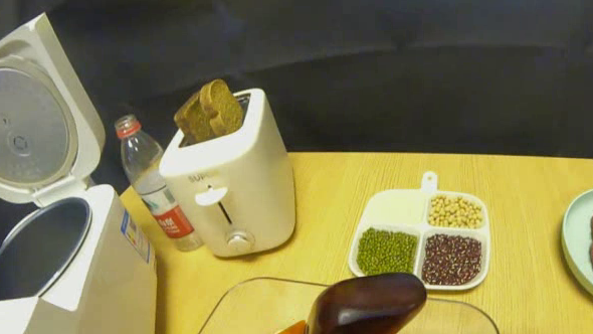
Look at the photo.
Q: Does the surface at (238,288) lie beyond 200 mm of the camera?
A: yes
Q: Does the surface at (111,203) lie beyond 200 mm of the camera?
A: yes
Q: Does the surface at (228,103) lie beyond 600 mm of the camera?
A: no
Q: Does the surface at (170,314) lie beyond 200 mm of the camera?
A: yes
Q: Does the surface at (89,47) lie beyond 1000 mm of the camera?
A: no
Q: Does the surface at (442,99) lie beyond 800 mm of the camera?
A: no
Q: 210 mm: is the surface at (134,132) farther than that from the camera?
A: yes
Q: dist the surface at (228,103) to the surface at (170,314), in mm? Number only.
A: 311
